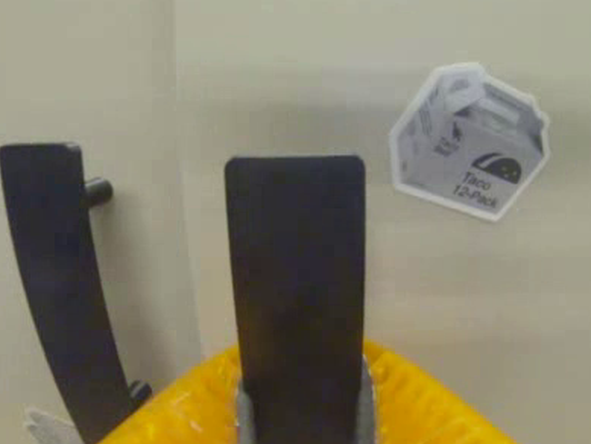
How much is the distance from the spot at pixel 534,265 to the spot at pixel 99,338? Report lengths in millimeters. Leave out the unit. 144
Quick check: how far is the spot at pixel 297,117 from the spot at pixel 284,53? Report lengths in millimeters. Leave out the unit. 22
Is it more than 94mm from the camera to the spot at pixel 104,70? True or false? true
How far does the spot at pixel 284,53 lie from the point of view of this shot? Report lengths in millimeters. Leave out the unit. 133
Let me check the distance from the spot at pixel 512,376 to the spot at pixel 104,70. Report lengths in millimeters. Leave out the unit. 193
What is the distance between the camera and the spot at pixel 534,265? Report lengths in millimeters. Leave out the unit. 148
